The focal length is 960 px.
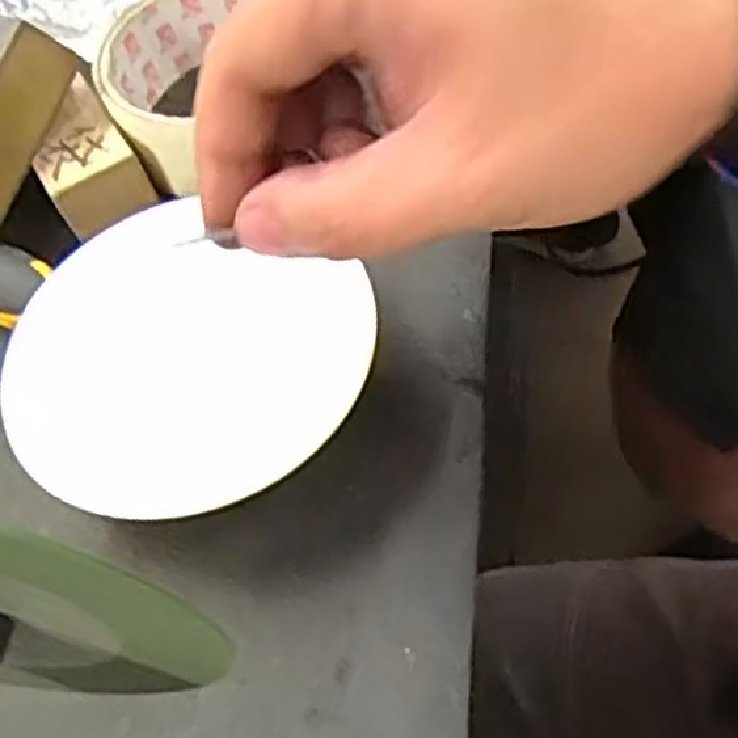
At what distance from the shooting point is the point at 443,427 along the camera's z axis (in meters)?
0.288

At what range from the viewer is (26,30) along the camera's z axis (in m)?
0.307

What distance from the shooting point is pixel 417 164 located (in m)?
0.186

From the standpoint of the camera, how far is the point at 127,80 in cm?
35.8

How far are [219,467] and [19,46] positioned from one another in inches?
6.12

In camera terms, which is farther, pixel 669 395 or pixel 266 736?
pixel 669 395

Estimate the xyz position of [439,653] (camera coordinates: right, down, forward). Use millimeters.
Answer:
(19, 71, 253)

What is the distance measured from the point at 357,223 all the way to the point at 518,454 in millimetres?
804

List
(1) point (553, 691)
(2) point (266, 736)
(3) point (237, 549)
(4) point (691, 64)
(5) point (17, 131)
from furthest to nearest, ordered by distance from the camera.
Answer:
(1) point (553, 691), (5) point (17, 131), (3) point (237, 549), (2) point (266, 736), (4) point (691, 64)

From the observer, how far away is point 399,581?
0.871 feet

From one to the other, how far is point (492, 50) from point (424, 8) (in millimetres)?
15

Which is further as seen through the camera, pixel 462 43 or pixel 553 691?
pixel 553 691

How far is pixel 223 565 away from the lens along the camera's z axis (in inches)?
10.76

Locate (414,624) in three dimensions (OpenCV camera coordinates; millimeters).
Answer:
(12, 65, 257)

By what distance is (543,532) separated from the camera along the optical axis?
989 mm

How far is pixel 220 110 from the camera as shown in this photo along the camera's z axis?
20.5 cm

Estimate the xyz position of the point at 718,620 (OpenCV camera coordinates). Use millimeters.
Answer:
(164, 117, 454)

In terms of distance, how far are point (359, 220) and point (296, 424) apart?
0.080 metres

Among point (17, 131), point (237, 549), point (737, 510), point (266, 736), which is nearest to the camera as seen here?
point (266, 736)

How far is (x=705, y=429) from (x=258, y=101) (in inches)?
15.36

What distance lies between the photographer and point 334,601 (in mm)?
265

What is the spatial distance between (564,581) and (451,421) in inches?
10.78
